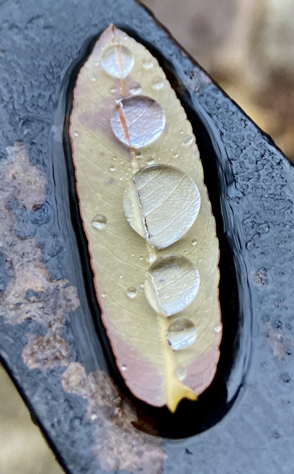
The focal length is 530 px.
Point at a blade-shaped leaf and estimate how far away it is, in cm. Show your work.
Position in the image: (158, 218)
Edge pixels: (112, 28), (175, 406)
Span in the image = √((175 − 112)² + (406 − 28)²) = 383 px
Real span ≈ 3.5 cm
Distance from the camera = focal length × real span ÷ span in the image = 530 × 3.5 ÷ 383 = 4.8 cm
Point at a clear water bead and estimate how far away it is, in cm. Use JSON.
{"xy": [171, 284], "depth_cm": 4.7}
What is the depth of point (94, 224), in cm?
4.9
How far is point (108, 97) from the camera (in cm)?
5.1
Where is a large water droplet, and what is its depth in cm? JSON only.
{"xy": [161, 204], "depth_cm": 4.9}
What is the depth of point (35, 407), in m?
0.049
